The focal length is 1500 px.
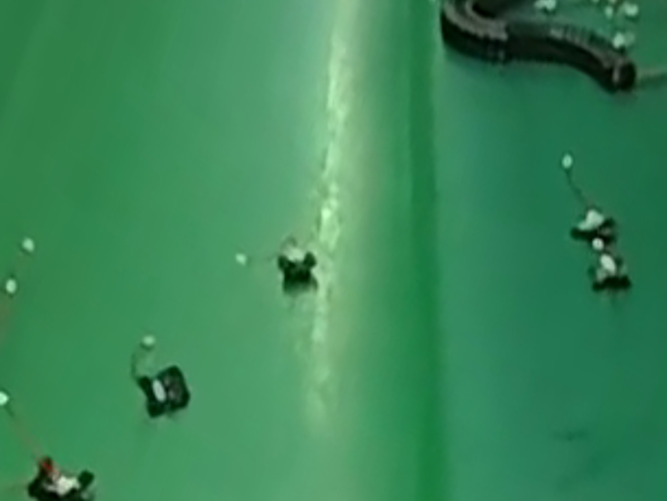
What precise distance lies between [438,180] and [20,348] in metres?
0.304

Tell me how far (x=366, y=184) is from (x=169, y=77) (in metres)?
0.156

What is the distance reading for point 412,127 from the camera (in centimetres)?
106.4

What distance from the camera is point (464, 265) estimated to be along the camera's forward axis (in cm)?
94.5

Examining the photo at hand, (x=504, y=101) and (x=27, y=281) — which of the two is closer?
(x=27, y=281)

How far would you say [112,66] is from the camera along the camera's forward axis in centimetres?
108.4

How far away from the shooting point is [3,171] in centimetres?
100.3

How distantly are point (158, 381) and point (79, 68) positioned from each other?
1.071ft

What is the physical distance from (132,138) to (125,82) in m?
0.086

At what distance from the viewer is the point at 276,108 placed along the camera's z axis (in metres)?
0.999

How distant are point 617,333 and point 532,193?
0.108 meters

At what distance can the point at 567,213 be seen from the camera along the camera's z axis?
0.953 metres

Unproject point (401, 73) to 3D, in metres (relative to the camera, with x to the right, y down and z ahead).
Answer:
(0.051, -0.133, 1.131)

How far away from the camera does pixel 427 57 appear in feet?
3.790

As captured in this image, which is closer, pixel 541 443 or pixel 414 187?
pixel 541 443

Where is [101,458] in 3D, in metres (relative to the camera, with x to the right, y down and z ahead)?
(-0.119, 0.108, 0.800)

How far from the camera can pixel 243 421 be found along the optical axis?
0.830 m

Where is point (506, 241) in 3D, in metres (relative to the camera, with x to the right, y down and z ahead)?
(0.109, -0.006, 0.944)

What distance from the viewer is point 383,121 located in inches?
42.26

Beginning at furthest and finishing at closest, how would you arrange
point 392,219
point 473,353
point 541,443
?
1. point 392,219
2. point 473,353
3. point 541,443

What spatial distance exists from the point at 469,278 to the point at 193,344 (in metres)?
0.180

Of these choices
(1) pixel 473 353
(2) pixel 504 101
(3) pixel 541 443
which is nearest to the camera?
(3) pixel 541 443
